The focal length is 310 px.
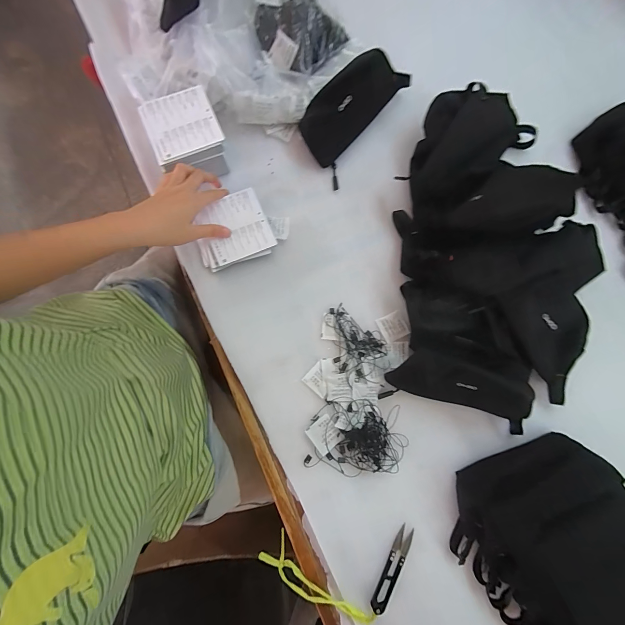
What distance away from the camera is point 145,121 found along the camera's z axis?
444 millimetres

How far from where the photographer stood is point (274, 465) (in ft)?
1.392

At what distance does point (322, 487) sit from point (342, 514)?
1.70 inches

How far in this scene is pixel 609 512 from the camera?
35.3 centimetres

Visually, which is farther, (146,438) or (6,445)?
(146,438)

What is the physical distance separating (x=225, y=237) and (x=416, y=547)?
1.647 feet

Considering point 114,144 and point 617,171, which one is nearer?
point 617,171

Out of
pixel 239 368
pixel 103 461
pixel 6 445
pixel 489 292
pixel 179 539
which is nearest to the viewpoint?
pixel 6 445

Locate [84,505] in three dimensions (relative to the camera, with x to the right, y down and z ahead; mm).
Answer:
(-177, 149, 240)

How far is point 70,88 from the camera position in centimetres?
136.0

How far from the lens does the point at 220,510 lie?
1.566 ft

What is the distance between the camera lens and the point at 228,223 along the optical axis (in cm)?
46.5

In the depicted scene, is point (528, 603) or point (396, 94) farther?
point (396, 94)

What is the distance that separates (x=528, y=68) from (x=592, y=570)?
49.31 inches

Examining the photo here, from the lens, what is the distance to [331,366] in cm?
44.5

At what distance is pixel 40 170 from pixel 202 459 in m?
1.569

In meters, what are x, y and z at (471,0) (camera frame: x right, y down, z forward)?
(0.434, -0.851, 0.846)

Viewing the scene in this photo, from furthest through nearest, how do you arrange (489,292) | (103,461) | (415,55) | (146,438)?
(415,55) → (489,292) → (146,438) → (103,461)

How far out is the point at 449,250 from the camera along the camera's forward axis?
40.3 cm

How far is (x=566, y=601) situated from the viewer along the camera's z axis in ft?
1.154

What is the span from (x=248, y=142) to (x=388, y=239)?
278mm

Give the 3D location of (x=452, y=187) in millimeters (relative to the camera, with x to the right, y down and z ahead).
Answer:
(201, -180, 445)

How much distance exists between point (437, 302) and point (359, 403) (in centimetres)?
17.3
